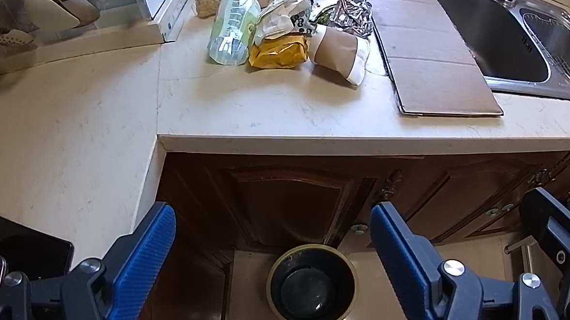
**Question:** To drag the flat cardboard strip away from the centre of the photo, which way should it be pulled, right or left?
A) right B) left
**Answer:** A

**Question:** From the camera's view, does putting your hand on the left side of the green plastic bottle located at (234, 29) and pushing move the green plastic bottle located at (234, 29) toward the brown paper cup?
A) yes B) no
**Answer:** A

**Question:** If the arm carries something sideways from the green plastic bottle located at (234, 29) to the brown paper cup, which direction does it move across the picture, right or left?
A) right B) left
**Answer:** A

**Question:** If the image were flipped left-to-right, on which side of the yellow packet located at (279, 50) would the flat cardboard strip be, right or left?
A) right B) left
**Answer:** B

